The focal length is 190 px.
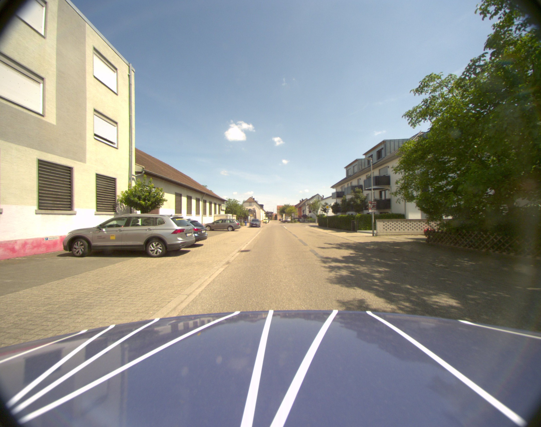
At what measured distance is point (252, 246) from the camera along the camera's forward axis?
38.1 ft

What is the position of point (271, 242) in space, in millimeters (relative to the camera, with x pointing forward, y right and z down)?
(13126, -23, 1829)

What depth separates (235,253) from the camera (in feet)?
30.3

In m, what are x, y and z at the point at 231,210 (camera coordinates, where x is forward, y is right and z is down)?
(43.81, -9.20, -1.11)

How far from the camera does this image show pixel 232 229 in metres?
23.3

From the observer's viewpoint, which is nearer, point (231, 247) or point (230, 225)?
point (231, 247)

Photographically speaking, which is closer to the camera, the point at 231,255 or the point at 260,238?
the point at 231,255

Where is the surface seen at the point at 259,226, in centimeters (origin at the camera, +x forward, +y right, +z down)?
(3286, -203, 192)

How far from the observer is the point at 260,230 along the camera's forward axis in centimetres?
2461

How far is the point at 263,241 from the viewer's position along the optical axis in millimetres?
13836

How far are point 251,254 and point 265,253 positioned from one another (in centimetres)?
66

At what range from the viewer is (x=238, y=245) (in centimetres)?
1148

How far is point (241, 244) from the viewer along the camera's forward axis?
39.6 feet

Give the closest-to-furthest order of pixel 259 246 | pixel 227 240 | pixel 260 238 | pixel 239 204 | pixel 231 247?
pixel 231 247 < pixel 259 246 < pixel 227 240 < pixel 260 238 < pixel 239 204

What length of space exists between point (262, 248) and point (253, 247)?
2.78 ft

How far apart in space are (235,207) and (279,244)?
33.8 metres

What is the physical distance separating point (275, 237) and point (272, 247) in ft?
18.1

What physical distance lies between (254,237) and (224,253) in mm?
6968

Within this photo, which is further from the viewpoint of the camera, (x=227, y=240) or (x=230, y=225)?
(x=230, y=225)

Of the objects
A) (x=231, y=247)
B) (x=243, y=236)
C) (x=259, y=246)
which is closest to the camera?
(x=231, y=247)

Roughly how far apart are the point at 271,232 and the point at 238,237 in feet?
20.8

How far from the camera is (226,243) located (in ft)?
42.8

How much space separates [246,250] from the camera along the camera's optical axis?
1021cm
